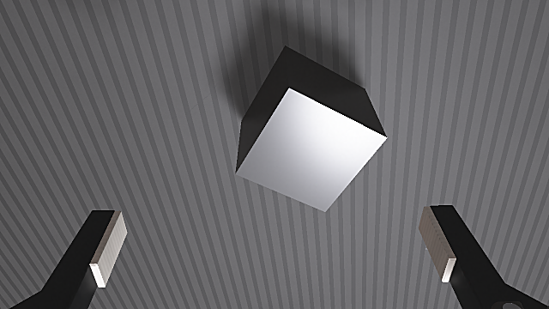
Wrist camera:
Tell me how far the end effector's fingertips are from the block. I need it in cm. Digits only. 5.1
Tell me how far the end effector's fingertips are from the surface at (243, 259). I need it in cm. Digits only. 16.7
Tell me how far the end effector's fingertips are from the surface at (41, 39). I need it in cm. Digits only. 15.3
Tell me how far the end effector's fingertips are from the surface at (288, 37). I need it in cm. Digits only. 10.3
